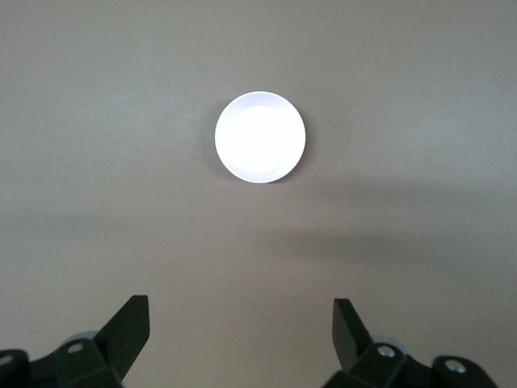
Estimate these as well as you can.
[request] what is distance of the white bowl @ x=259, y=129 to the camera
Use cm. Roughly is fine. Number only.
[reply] 45
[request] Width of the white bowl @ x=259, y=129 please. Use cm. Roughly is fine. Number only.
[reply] 12
